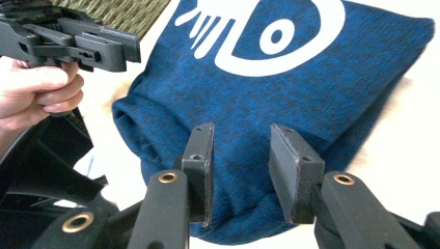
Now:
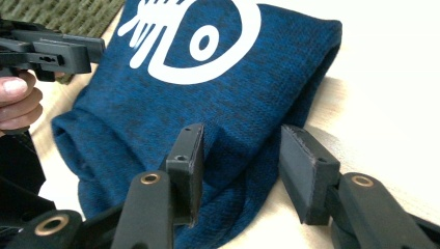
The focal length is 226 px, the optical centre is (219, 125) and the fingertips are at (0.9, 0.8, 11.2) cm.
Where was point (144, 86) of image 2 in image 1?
[210, 76]
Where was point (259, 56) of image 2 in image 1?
[342, 51]
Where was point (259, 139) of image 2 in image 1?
[338, 132]
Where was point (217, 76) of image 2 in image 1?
[290, 69]
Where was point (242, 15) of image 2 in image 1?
[321, 10]
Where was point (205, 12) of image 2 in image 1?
[280, 7]
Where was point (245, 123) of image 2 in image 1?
[323, 117]
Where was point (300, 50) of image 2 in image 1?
[391, 47]
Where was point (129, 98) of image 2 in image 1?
[193, 86]
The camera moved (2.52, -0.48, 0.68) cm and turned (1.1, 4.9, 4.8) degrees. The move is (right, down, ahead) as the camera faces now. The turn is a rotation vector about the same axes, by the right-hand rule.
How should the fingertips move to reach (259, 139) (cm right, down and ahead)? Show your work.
Same point in image 1: (338, 132)
Lens distortion: small
Without the rotation = (338, 132) rotated by (-1.1, -4.9, -4.8) degrees = (315, 127)
Disparity in x = 315 - 259 = 56 px
Pixels from centre = 315 - 219 = 96 px
Depth = (focal length × move right - pixels from centre × move ahead) / disparity = (226 × 2.52 - 96 × 0.68) / 56 = (569.52 - 65.28) / 56 = 504.24 / 56 = 9.0 cm
Right of the camera = (x - centre x) × depth / focal length = (259 - 219) × 9.0 / 226 = 1.6 cm
Down from the camera = (y - centre y) × depth / focal length = (139 - 125) × 9.0 / 226 = 0.6 cm
Offset = (right, down, depth) - fingertips = (1.6, 0.6, 9.0) - (0.9, 0.8, 11.2) = (0.7, -0.2, -2.2) cm
Between the fingers? yes
